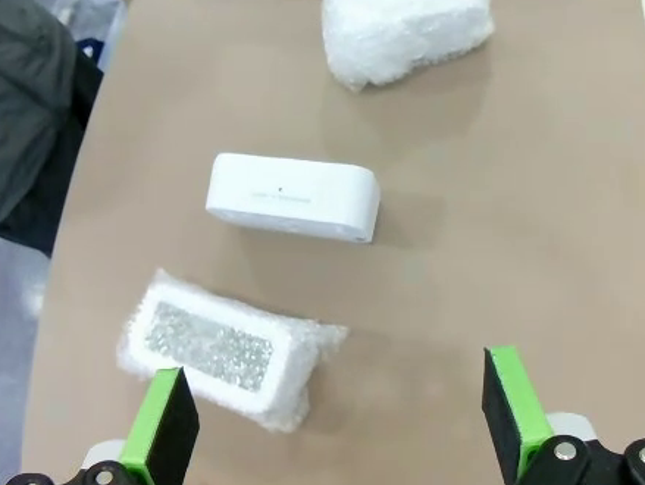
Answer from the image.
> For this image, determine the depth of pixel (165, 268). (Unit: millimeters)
493 mm.
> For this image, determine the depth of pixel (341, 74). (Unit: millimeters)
466 mm.
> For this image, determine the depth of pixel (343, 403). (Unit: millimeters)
429 mm.
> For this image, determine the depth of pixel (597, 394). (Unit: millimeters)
384 mm.
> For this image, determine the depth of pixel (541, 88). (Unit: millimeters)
455 mm.
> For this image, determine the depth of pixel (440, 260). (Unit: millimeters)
440 mm.
